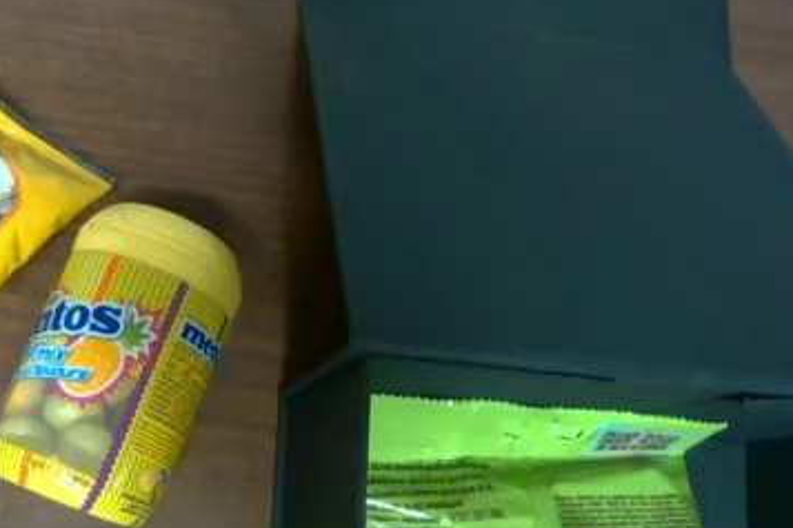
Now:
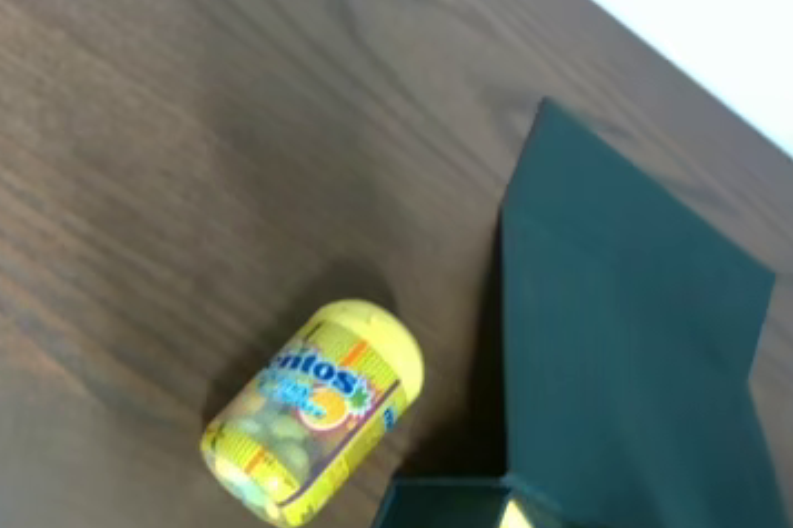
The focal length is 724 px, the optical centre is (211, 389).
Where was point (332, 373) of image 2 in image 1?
[86, 316]
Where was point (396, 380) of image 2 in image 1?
[180, 284]
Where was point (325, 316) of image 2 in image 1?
[75, 243]
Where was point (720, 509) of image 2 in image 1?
[727, 253]
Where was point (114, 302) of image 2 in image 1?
out of view
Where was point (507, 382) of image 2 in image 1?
[336, 221]
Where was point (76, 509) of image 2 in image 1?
out of view
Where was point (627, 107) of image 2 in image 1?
out of view
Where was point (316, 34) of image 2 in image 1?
out of view
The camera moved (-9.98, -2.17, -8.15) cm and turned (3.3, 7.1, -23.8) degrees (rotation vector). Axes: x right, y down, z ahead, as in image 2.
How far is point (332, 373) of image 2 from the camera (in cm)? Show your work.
In image 1: (86, 316)
Lens distortion: small
Corrected for the turn = (86, 316) rotated by (-3.3, -7.1, 23.8) degrees = (28, 292)
Disparity in x = 28 - 332 = -304 px
Pixels from centre = 28 - 211 = -183 px
Depth = (focal length * move right - pixels from centre * move ahead) / disparity = (724 * (-9.98) - (-183) * (-8.15)) / (-304) = (-7225.52 - 1491.45) / (-304) = -8716.97 / (-304) = 28.7 cm
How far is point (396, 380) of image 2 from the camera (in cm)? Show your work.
In image 1: (180, 284)
Lens distortion: small
Corrected for the turn = (180, 284) rotated by (-3.3, -7.1, 23.8) degrees = (129, 302)
Disparity in x = 129 - 396 = -267 px
Pixels from centre = 129 - 211 = -82 px
Depth = (focal length * move right - pixels from centre * move ahead) / disparity = (724 * (-9.98) - (-82) * (-8.15)) / (-267) = (-7225.52 - 668.3) / (-267) = -7893.82 / (-267) = 29.6 cm
